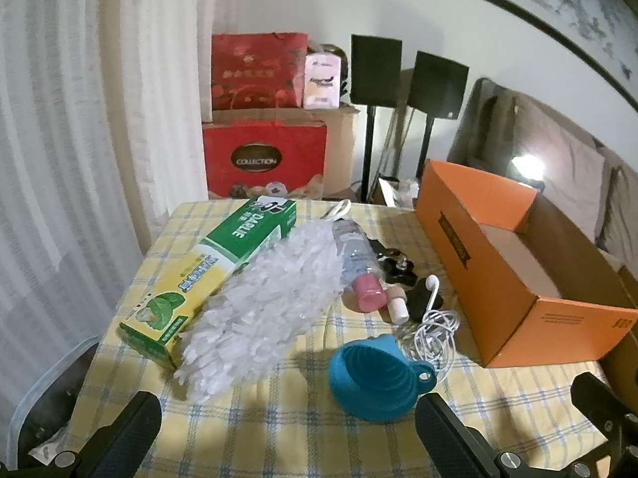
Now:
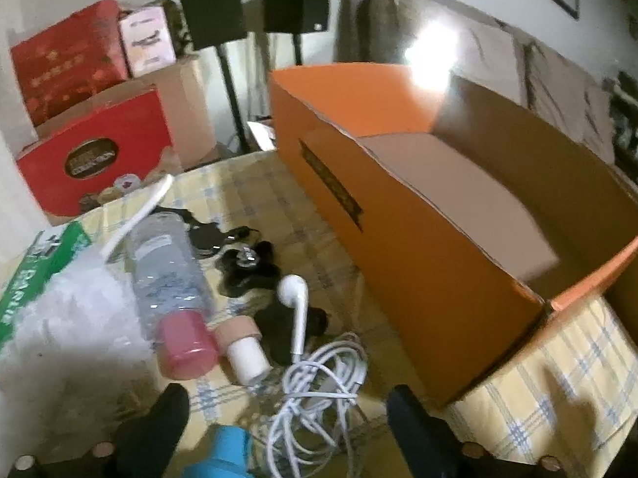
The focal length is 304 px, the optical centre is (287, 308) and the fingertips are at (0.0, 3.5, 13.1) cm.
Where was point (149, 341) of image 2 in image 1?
[343, 285]
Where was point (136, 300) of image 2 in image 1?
[343, 260]
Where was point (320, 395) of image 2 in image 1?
[440, 326]
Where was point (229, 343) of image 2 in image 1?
[393, 297]
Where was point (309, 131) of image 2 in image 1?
[448, 208]
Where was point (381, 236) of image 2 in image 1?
[476, 274]
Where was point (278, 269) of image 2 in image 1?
[417, 276]
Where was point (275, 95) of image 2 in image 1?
[429, 177]
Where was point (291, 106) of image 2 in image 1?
[439, 188]
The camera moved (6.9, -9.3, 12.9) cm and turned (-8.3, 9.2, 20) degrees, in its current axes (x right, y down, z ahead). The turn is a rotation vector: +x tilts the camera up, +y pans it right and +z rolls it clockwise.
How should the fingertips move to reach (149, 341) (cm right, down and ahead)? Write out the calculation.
Same point in image 1: (343, 285)
Lens distortion: too large to triangulate
Depth by eye: about 15.8 cm
Right of the camera: about -7.8 cm
Down from the camera: about 1.8 cm
From the fingertips = (right, down, depth) - fingertips = (-7.8, 1.8, 15.8) - (0.0, 3.5, 13.1) = (-7.8, -1.7, 2.7) cm
Between the fingers? no
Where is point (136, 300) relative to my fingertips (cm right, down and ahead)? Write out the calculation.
Same point in image 1: (343, 260)
Lens distortion: too large to triangulate
Depth by eye: about 16.0 cm
Right of the camera: about -8.7 cm
Down from the camera: about -0.5 cm
From the fingertips = (right, down, depth) - fingertips = (-8.7, -0.5, 16.0) - (0.0, 3.5, 13.1) = (-8.7, -4.0, 2.9) cm
Between the fingers? no
